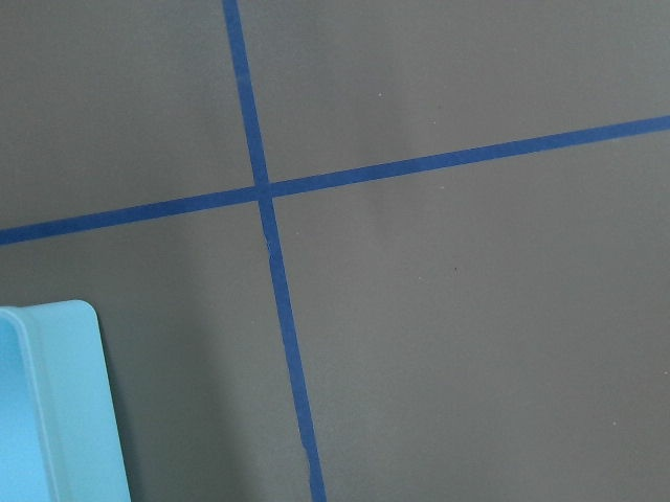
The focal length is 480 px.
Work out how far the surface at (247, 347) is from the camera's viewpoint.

34.3 centimetres

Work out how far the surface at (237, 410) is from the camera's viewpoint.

34.4 centimetres

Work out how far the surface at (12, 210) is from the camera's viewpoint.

32.6 centimetres

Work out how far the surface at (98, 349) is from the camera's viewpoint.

32.1 centimetres

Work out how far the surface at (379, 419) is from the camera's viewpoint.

35.3 centimetres

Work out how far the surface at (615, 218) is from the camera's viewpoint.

36.3 centimetres

